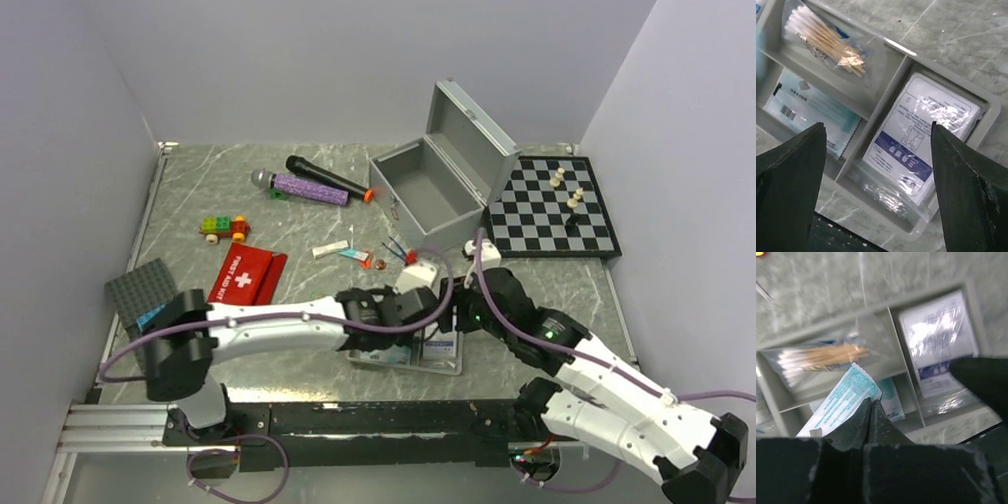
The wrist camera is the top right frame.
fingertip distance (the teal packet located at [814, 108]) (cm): 16.2
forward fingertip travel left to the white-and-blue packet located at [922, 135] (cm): 4.4
